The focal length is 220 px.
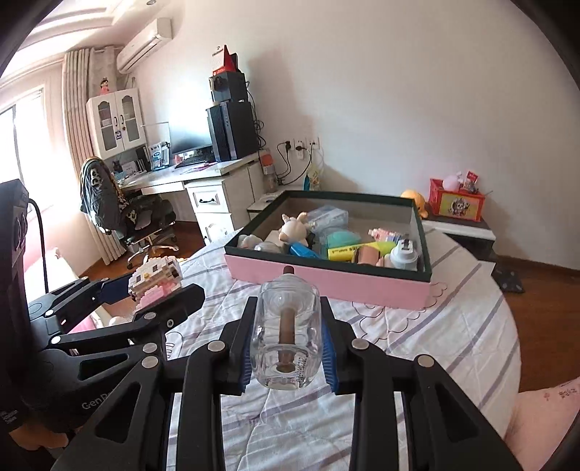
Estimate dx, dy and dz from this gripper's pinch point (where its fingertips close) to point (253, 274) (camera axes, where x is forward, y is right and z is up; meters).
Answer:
(0.186, -0.047, -0.001)

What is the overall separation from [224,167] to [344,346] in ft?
3.807

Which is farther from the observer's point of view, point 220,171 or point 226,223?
point 226,223

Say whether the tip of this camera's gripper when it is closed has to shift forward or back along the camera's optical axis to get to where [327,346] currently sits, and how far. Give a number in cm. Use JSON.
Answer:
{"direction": "back", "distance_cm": 4.7}

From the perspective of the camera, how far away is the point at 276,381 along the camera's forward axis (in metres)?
0.082

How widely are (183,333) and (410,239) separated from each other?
1.292 ft

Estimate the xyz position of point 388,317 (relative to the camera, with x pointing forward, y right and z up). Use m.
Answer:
(0.236, 0.121, -0.082)

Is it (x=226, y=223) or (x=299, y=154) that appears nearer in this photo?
(x=226, y=223)

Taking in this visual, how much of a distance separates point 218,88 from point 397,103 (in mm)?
1062

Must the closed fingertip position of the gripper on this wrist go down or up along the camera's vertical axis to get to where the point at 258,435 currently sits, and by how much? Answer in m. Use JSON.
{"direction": "down", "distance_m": 0.125}

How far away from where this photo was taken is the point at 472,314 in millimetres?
200

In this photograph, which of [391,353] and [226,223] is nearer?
[391,353]

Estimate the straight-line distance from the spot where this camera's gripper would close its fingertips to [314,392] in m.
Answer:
0.112

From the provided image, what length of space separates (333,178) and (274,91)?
716 millimetres

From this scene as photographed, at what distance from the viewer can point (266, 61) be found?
3.603 feet

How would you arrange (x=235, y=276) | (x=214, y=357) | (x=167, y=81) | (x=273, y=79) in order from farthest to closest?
(x=167, y=81) > (x=273, y=79) > (x=235, y=276) > (x=214, y=357)

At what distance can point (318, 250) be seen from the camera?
34.6 centimetres

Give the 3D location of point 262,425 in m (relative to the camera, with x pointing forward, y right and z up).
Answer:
(0.151, -0.020, -0.156)

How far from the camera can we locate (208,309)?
0.284 metres

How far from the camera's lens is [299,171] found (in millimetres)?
1446

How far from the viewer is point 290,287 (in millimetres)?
113

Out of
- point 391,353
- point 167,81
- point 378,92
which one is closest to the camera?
point 391,353

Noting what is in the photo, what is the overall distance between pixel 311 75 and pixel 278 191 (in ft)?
2.697

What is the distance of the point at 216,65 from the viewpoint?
40.50 inches

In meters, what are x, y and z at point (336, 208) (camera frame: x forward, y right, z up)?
(0.427, 0.099, 0.079)

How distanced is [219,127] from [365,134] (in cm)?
87.7

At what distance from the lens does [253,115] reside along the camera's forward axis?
1.342m
